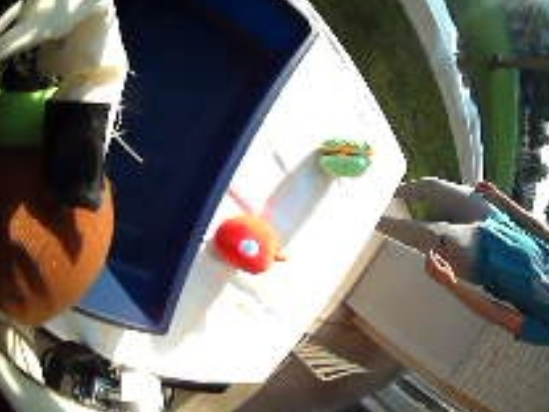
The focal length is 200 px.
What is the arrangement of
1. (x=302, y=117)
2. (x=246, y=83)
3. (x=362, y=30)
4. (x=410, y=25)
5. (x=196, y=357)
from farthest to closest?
(x=410, y=25) > (x=362, y=30) > (x=196, y=357) > (x=302, y=117) > (x=246, y=83)

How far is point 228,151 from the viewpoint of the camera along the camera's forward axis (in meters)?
0.181

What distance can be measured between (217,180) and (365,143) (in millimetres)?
240

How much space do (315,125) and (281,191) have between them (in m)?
0.126

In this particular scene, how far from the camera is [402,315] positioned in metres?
1.300

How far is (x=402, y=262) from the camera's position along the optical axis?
1.531 meters

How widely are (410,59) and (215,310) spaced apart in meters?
2.257

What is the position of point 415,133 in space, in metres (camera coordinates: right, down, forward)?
(1.368, -0.710, 1.541)

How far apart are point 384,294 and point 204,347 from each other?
5.586ft

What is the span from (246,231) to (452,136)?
3.160 metres

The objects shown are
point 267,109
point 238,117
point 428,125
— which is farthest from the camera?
point 428,125

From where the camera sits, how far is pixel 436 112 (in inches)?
64.21

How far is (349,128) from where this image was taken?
342 mm

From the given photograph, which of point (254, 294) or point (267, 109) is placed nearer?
point (267, 109)

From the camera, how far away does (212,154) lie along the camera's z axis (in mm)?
222

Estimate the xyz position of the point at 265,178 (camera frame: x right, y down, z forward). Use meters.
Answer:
(-0.015, -0.042, 0.301)

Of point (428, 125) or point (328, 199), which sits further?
point (428, 125)

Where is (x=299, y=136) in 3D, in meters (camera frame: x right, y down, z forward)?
(0.038, -0.112, 0.304)

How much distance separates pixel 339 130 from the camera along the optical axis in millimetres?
334

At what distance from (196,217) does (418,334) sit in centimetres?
179.0

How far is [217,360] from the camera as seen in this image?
0.357 meters

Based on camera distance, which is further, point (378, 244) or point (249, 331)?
point (378, 244)

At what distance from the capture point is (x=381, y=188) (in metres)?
0.432
